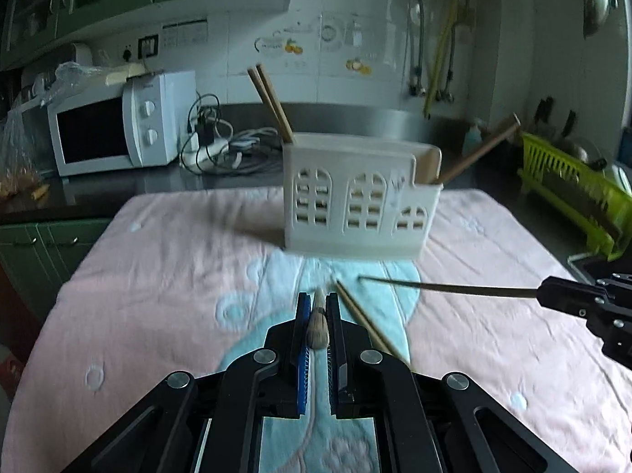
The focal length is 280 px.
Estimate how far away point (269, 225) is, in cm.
41.2
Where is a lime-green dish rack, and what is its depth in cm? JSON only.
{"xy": [550, 159], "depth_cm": 55.9}
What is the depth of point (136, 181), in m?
0.576
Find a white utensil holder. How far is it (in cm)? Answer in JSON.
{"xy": [358, 198], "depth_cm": 31.3}
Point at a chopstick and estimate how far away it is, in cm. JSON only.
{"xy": [378, 339], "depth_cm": 24.9}
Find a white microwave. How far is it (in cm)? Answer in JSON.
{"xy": [131, 124], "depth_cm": 54.4}
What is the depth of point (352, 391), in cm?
7.0
